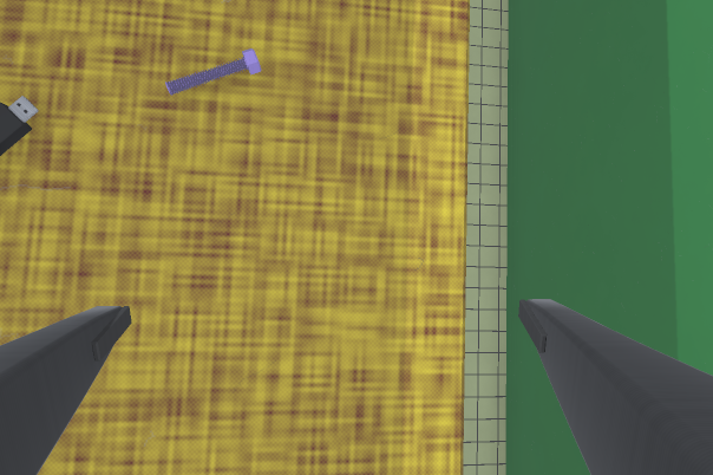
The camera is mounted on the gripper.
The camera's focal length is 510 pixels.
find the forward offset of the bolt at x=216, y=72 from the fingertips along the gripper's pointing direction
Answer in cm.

10.9 cm

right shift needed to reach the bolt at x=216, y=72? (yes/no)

no

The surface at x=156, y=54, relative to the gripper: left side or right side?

left

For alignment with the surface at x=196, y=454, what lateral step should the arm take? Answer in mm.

57 mm to the left

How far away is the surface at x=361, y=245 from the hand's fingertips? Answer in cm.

9.9 cm

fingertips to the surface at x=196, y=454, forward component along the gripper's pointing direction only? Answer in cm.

5.7 cm

